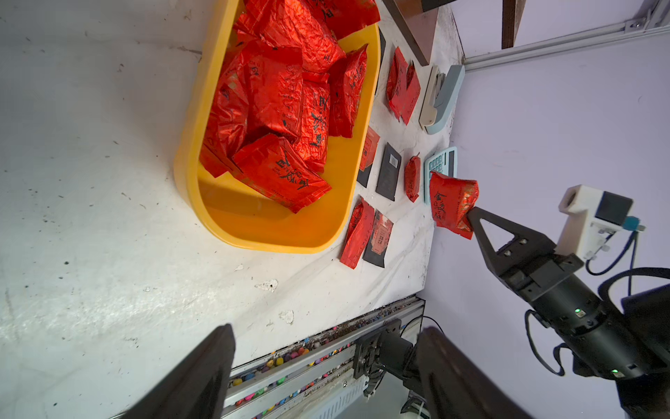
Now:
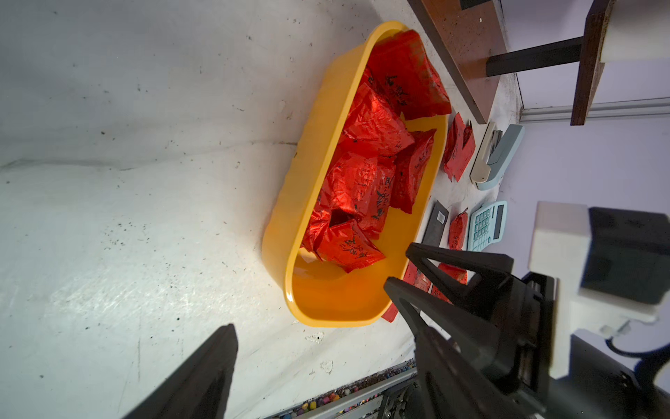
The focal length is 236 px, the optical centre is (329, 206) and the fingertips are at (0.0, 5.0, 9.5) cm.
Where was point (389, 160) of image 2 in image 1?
[320, 77]
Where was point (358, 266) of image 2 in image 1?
[305, 203]
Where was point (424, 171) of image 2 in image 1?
[361, 91]
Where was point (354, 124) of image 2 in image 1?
[268, 24]
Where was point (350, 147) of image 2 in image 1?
[268, 53]
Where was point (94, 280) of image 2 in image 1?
out of view
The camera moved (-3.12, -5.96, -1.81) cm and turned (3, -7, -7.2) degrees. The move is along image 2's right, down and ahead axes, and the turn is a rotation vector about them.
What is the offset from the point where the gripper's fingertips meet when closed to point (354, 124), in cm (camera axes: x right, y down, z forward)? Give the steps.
Same point in image 1: (268, 24)
Lens distortion: small
Without the rotation = (268, 24) rotated by (-3, 7, 7.2) degrees = (321, 42)
Shift in y = 42 - 124 = -82 px
Pixels from centre = 42 - 206 = -164 px
Depth = (focal length · move down - pixels from centre · move ahead) / shift = (236 · (-5.96) - (-164) · (-1.81)) / (-82) = (-1406.56 - 296.84) / (-82) = -1703.4 / (-82) = 20.8 cm
Right of the camera ≈ 2.2 cm
Down from the camera ≈ -6.8 cm
Offset = (right, down, depth) - fingertips = (2.2, -6.8, 20.8) - (0.0, 5.0, 9.5) = (2.2, -11.8, 11.3) cm
Is that point where the fingertips would close? no
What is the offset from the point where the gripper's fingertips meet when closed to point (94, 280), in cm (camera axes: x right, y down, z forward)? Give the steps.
Same point in image 1: out of view, so can't triangulate
Depth by eye ≈ 14.5 cm
Right of the camera ≈ -14.5 cm
Down from the camera ≈ 4.3 cm
Offset = (right, down, depth) - fingertips = (-14.5, 4.3, 14.5) - (0.0, 5.0, 9.5) = (-14.5, -0.7, 5.0) cm
Is that point where the fingertips would close? no
